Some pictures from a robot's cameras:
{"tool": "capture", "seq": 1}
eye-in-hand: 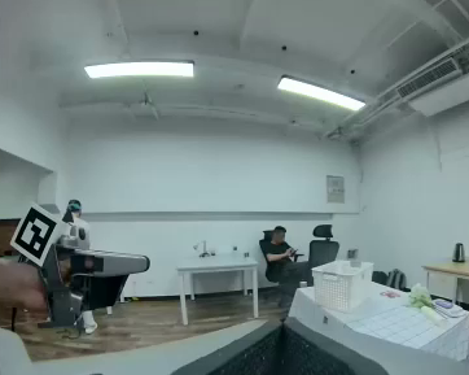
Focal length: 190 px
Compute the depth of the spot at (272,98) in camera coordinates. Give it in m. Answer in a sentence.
The camera sees the spot at (272,98) at a depth of 3.19 m.
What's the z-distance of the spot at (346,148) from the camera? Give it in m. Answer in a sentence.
Seen from the camera, the spot at (346,148) lies at a depth of 3.83 m.
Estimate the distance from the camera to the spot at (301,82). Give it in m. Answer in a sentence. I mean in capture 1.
The spot at (301,82) sits 2.10 m from the camera.
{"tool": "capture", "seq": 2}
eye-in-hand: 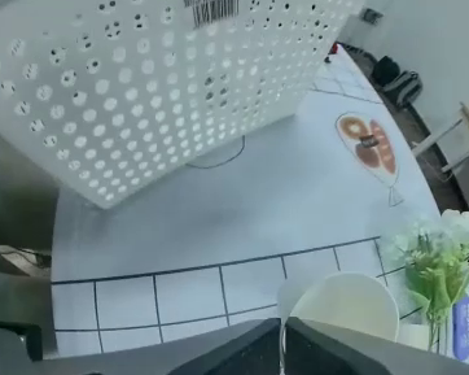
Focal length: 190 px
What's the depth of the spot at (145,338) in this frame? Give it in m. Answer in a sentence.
In camera coordinates, the spot at (145,338) has a depth of 0.16 m.
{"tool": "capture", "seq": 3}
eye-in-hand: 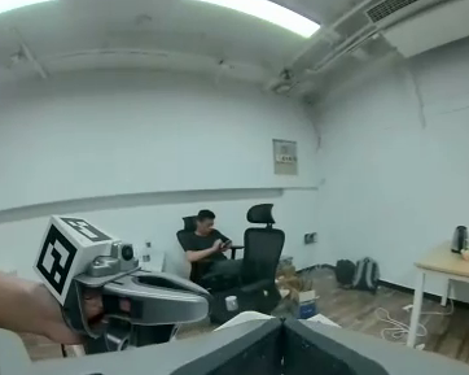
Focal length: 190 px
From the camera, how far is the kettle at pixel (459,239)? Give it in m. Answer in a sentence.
Judging by eye, the kettle at pixel (459,239) is 0.86 m from the camera.
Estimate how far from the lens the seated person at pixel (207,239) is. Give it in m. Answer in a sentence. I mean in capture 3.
The distance from the camera to the seated person at pixel (207,239) is 2.22 m.
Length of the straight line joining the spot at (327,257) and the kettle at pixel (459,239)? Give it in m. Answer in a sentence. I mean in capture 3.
A string stretched from the spot at (327,257) to the kettle at pixel (459,239) would measure 2.21 m.
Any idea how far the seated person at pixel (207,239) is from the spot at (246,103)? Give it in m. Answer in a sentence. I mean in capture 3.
The segment joining the seated person at pixel (207,239) and the spot at (246,103) has a length of 2.04 m.
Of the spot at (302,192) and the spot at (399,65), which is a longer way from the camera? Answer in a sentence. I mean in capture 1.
Of the spot at (302,192) and the spot at (399,65), the one farther from the camera is the spot at (302,192).
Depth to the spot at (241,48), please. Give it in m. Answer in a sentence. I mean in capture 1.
Judging by eye, the spot at (241,48) is 2.34 m from the camera.
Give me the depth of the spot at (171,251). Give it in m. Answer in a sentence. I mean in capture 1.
The spot at (171,251) has a depth from the camera of 3.16 m.
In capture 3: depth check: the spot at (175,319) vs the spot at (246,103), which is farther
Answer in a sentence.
Of the pair the spot at (175,319) and the spot at (246,103), the one farther out is the spot at (246,103).
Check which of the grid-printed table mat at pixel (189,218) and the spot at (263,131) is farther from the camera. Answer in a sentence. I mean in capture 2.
Comparing how far the grid-printed table mat at pixel (189,218) and the spot at (263,131) are from the camera, the farther is the spot at (263,131).
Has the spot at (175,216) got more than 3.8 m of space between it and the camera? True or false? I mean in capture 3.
False.
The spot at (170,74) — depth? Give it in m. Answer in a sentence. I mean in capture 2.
The distance from the camera to the spot at (170,74) is 0.14 m.
